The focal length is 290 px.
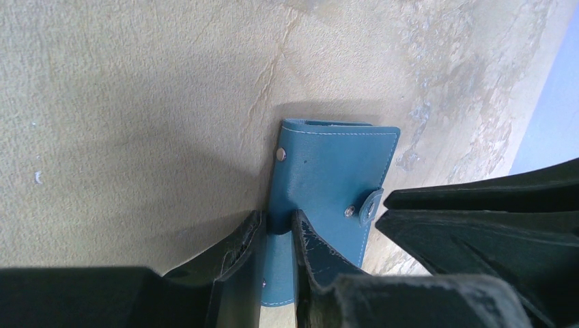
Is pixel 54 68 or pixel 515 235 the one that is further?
pixel 515 235

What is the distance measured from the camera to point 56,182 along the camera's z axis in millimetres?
91

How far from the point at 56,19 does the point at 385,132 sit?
0.480 feet

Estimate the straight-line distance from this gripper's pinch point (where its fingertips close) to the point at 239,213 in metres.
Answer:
0.020

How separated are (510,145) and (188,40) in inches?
19.07

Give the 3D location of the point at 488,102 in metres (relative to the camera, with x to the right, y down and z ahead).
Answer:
(0.205, -0.068, 0.306)

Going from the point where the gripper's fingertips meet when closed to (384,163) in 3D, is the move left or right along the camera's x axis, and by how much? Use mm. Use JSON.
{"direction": "right", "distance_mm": 62}

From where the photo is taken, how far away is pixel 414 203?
0.154 m

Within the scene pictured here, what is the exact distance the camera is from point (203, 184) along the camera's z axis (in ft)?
0.411

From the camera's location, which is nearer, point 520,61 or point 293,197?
point 293,197

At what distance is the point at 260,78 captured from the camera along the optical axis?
0.406 feet

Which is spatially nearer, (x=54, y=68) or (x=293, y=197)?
(x=54, y=68)

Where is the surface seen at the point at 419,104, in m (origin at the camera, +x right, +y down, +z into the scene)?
(0.093, -0.046, 0.216)

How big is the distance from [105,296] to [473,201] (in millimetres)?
156

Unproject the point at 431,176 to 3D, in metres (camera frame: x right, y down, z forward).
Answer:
(0.133, 0.009, 0.281)

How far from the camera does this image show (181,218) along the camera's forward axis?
0.124m

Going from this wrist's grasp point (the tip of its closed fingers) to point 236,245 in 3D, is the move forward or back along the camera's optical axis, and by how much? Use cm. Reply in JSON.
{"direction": "back", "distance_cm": 5.5}

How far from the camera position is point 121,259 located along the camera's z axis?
114 millimetres

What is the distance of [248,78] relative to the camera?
12.0cm

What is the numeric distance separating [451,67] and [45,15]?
24.5 centimetres

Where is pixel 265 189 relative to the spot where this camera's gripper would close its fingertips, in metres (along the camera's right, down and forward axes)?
(-0.007, -0.013, 0.001)

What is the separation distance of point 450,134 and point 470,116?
1.46 inches

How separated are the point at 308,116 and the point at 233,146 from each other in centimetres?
4.4

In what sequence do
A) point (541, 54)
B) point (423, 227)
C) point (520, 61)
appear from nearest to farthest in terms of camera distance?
1. point (423, 227)
2. point (520, 61)
3. point (541, 54)

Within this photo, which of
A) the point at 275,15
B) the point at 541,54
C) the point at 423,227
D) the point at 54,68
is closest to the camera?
the point at 54,68

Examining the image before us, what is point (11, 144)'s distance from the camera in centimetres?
8.1

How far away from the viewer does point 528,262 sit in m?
0.121
